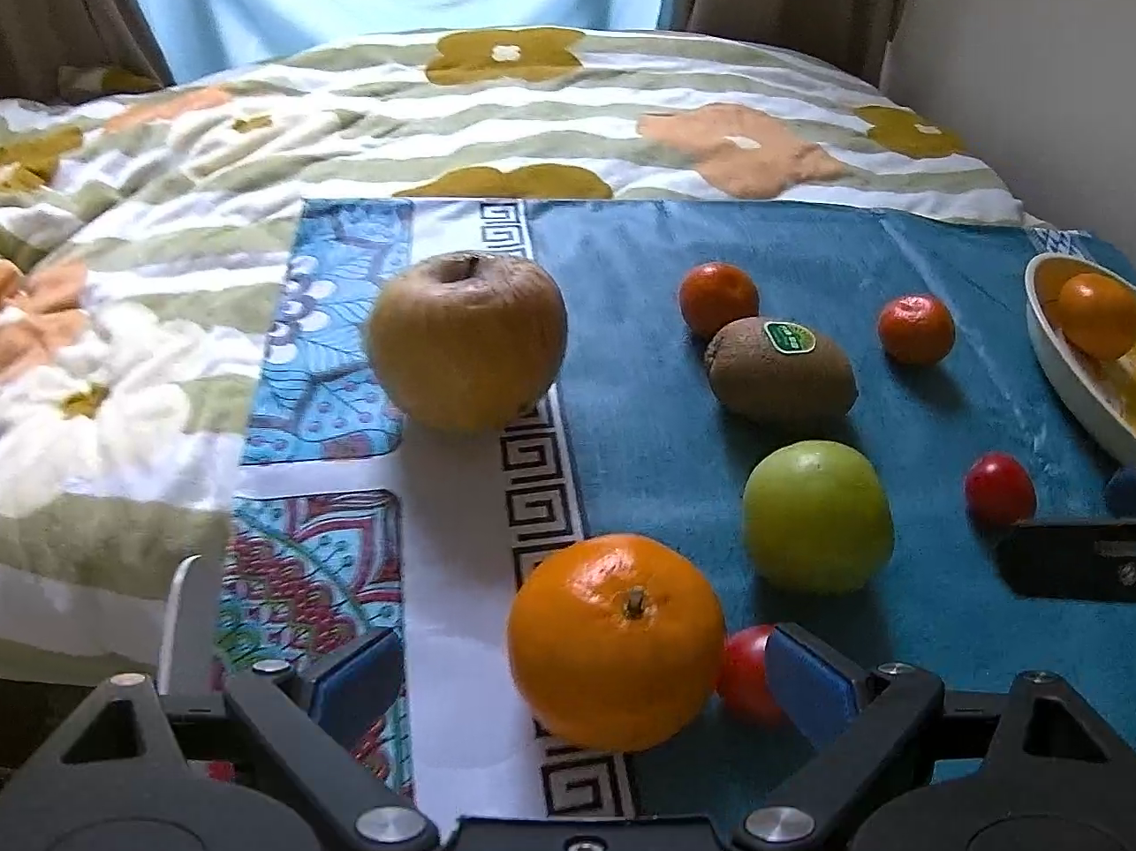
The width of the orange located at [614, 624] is 6 cm.
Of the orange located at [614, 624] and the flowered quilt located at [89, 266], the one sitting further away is the flowered quilt.
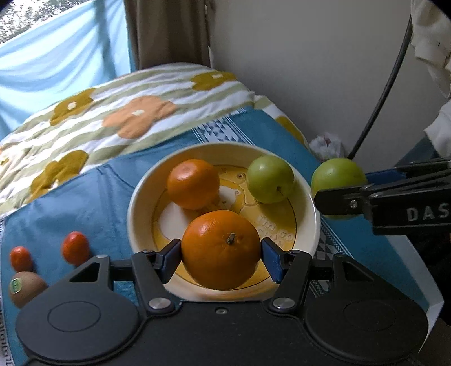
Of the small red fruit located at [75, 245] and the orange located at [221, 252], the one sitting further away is the small red fruit.
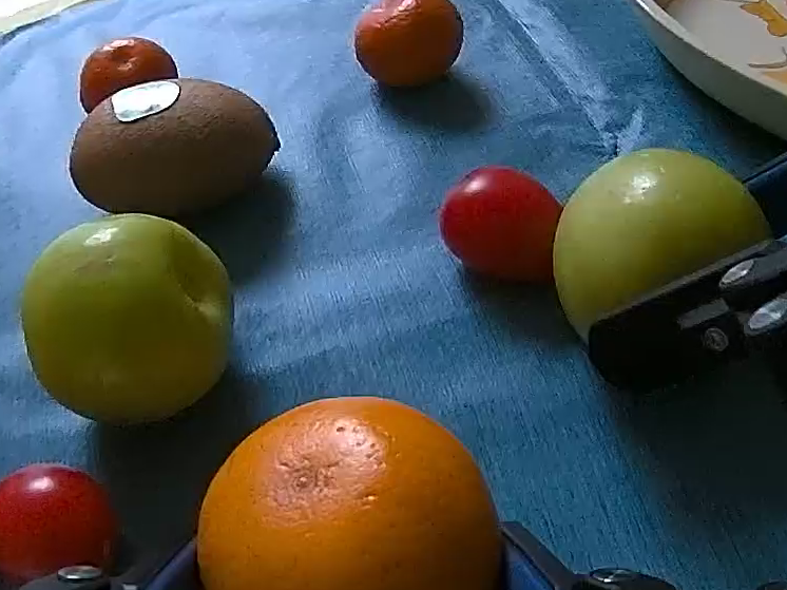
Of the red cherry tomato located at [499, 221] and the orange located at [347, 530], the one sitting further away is the red cherry tomato.
